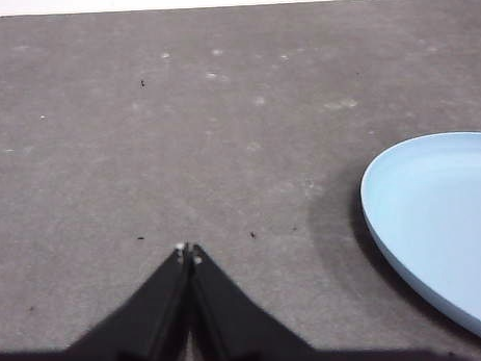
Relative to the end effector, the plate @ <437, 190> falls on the right.
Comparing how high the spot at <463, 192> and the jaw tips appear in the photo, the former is higher.
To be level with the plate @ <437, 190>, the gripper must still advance 7 inches.
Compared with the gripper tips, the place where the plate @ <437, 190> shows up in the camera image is higher.
